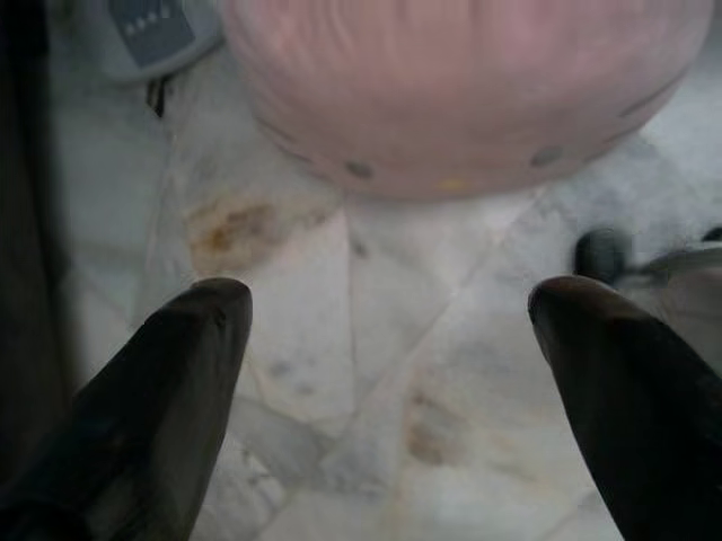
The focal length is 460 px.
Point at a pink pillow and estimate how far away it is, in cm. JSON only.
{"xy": [402, 98], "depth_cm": 33.9}
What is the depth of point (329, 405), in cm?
66.7
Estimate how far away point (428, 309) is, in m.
0.630
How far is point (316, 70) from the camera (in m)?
0.335
